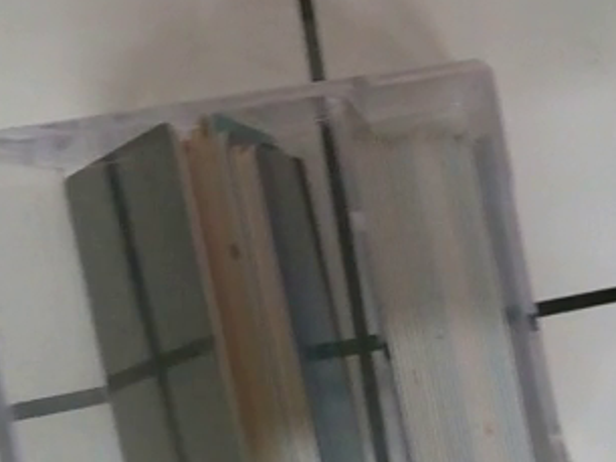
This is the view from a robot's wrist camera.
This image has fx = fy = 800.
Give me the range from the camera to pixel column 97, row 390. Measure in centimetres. 18 cm
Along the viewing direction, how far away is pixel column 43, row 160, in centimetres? 18 cm
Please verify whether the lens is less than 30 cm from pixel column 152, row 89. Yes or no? Yes
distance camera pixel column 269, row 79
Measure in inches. 8 in
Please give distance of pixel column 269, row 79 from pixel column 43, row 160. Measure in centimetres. 6 cm
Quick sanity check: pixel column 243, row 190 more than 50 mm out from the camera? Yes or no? Yes
